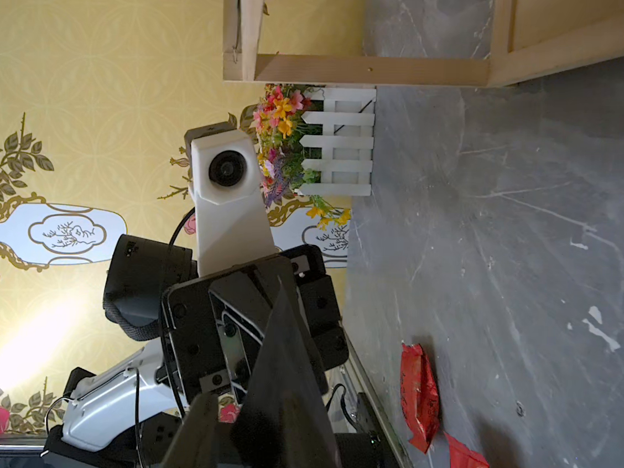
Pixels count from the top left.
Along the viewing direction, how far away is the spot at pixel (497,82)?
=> About 305 mm
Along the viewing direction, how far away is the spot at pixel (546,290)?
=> About 298 mm
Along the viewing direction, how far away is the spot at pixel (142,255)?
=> About 268 mm
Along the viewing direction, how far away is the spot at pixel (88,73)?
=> About 654 mm
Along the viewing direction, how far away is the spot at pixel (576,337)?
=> About 276 mm
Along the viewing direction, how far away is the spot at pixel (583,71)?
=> About 268 mm
